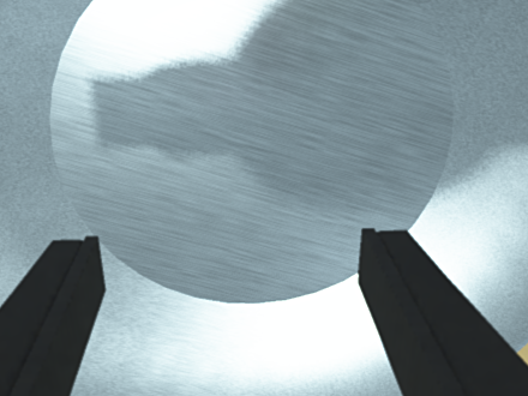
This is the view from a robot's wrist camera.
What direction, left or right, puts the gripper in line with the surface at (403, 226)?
Right.
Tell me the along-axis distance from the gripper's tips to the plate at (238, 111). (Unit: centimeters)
Roughly 7.5 cm.
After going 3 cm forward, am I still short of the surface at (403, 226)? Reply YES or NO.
YES.
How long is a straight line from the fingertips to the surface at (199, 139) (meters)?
Roughly 0.076 m.
